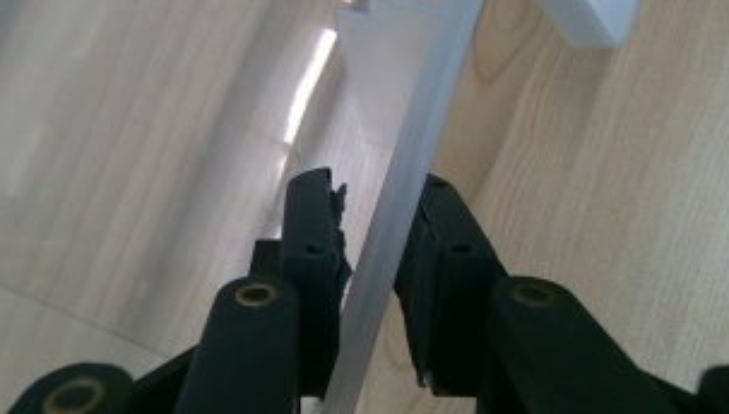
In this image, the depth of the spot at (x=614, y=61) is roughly 0.181m.
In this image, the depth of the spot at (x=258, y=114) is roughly 0.185m.
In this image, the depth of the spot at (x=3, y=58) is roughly 0.192m.
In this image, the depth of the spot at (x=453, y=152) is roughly 0.181m.
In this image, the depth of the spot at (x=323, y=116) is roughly 0.184m.
